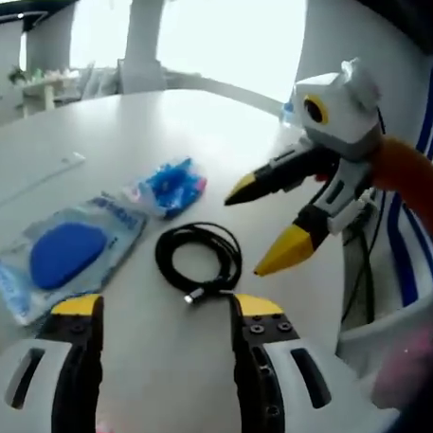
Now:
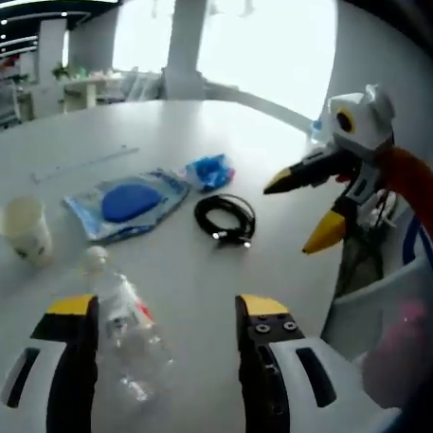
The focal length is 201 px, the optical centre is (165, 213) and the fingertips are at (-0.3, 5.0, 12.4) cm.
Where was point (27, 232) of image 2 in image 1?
out of view
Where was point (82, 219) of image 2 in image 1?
[6, 294]
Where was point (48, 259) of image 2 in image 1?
out of view
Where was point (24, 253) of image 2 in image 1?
out of view
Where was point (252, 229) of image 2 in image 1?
[238, 271]
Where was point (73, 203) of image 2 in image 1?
out of view
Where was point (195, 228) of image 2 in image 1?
[159, 281]
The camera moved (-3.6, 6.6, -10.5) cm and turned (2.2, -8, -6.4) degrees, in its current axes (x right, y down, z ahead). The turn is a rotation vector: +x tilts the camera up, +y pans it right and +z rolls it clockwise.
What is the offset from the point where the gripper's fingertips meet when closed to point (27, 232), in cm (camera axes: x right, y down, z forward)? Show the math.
In image 1: out of view, so can't triangulate
Estimated depth ≈ 18.2 cm
Right of the camera ≈ -15.1 cm
Down from the camera ≈ 2.1 cm
From the fingertips = (right, down, depth) − fingertips = (-15.1, 2.1, 18.2) − (-0.3, 5.0, 12.4) = (-14.8, -2.9, 5.8) cm
Between the fingers? no
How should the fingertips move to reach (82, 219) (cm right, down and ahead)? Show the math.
In image 1: (6, 294)
Lens distortion: too large to triangulate
Estimated depth ≈ 27.5 cm
Right of the camera ≈ -11.9 cm
Down from the camera ≈ 0.8 cm
From the fingertips = (right, down, depth) − fingertips = (-11.9, 0.8, 27.5) − (-0.3, 5.0, 12.4) = (-11.6, -4.2, 15.1) cm
Between the fingers? no
